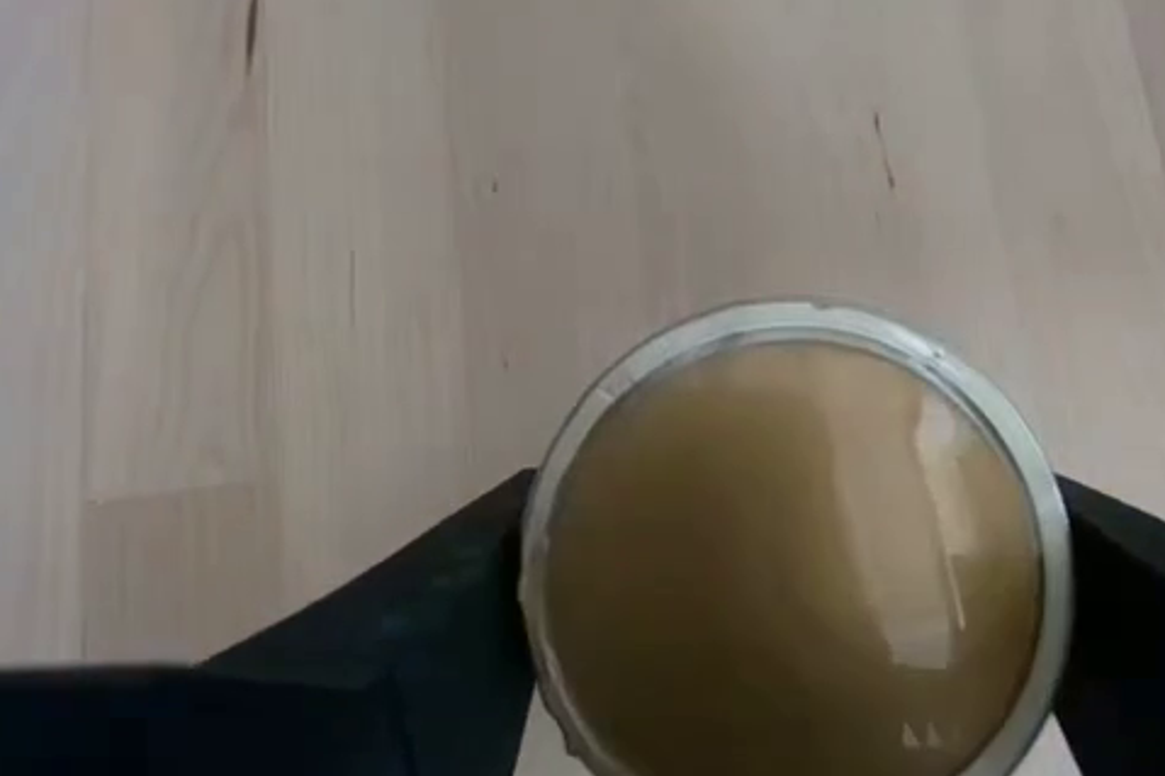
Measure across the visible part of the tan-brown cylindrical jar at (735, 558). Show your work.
Physical size: about 6.0 cm
Edge pixels: (521, 558), (1071, 558)
Size in the image = 1071 - 521 = 550 px
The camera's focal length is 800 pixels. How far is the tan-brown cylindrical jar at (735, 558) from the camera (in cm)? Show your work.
Depth = focal length * physical size / size in the image = 800 * 6.0 / 550 = 8.7 cm
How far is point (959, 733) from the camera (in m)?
0.082
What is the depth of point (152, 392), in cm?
19.5
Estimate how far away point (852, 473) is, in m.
0.087
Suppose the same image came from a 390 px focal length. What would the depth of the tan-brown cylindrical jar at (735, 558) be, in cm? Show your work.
Depth = focal length * physical size / size in the image = 390 * 6.0 / 550 = 4.3 cm
